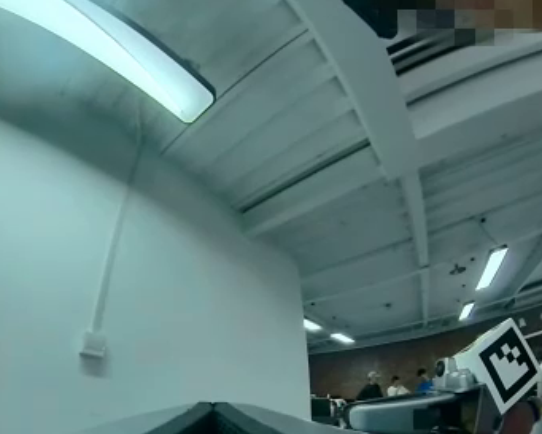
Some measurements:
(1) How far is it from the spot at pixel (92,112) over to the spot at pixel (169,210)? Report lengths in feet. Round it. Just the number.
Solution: 3
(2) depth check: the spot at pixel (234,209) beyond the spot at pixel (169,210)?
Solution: Yes.
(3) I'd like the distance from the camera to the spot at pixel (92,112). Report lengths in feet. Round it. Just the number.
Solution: 4
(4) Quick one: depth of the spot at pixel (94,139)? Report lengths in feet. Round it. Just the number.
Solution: 4
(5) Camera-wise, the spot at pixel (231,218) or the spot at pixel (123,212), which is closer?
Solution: spot at pixel (123,212)
